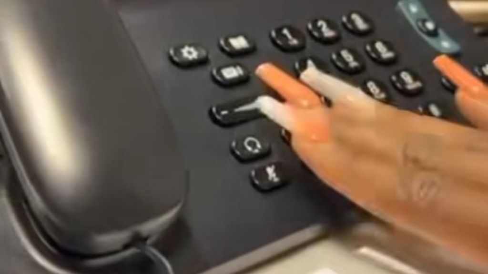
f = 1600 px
What is the longest dimension of the gear icon button at (188,55)? [m] Reply in plain English.

around 0.013 metres

Estimate the camera's range to the gear icon button at (188,55). [m] Reply in plain English.

The camera is 0.555 metres from the gear icon button at (188,55).

